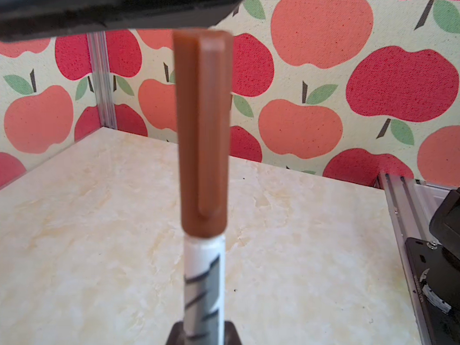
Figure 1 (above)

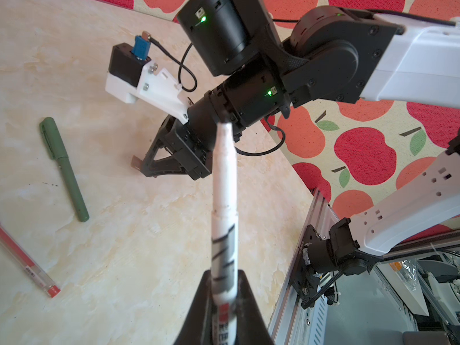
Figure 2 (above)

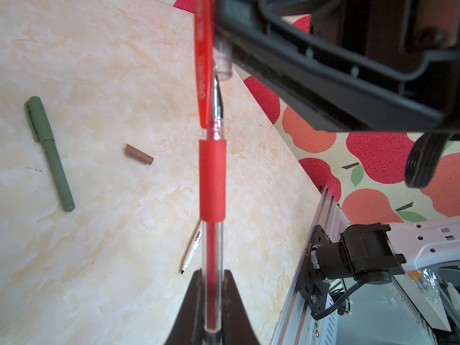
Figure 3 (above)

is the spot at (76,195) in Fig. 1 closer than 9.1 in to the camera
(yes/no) No
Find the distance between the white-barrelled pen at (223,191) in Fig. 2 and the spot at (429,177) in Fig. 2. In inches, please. 14.4 in
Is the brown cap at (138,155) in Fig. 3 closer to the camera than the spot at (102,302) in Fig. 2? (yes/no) No
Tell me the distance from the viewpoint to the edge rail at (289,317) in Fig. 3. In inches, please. 13.4 in
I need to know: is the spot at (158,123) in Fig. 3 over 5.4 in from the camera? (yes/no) Yes
